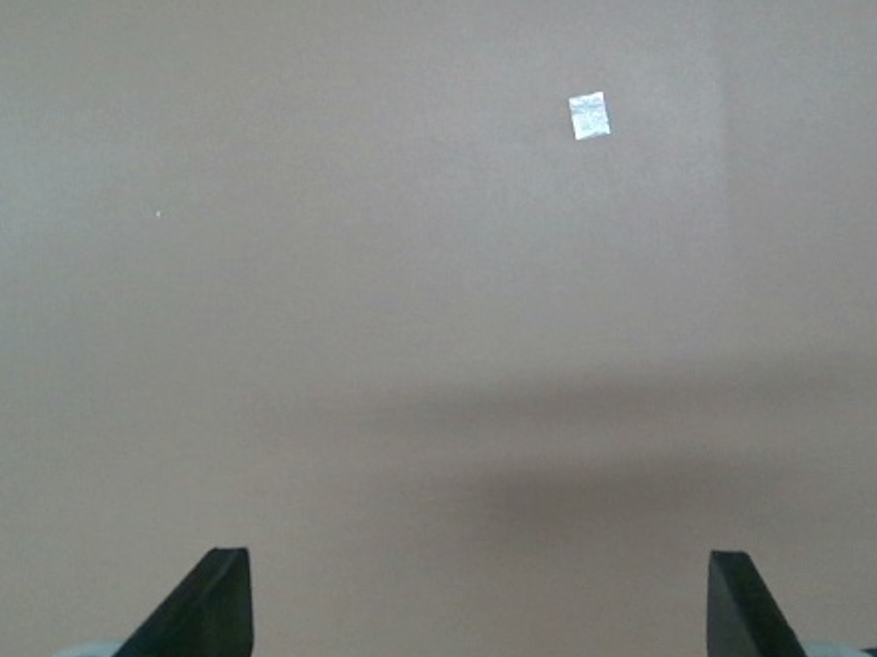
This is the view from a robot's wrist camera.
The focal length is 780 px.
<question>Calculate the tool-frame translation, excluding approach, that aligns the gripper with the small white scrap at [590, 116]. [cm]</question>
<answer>right 5.2, up 14.0</answer>
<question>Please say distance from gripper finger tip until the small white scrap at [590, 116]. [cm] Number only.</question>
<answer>41.5</answer>
